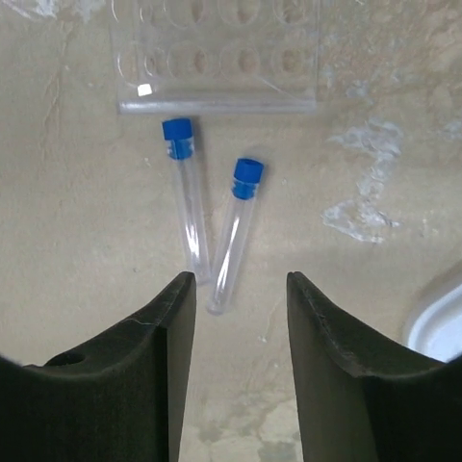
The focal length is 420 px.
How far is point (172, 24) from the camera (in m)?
0.176
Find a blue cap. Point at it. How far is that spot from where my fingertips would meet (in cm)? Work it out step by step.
Where the fingertips would meet: at (240, 280), depth ~ 15.0 cm
Blue cap: at (247, 166), depth ~ 18.9 cm
Forward = object depth - fingertip depth = 18.9 - 15.0 = 3.9 cm
Right of the fingertips ~ 0.3 cm
Down from the fingertips ~ -4.8 cm
Straight-line distance = sqrt(forward**2 + right**2 + down**2) = sqrt(3.9**2 + 0.3**2 + (-4.8)**2) = 6.2 cm
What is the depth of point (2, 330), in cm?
24.7
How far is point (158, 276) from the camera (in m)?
0.225
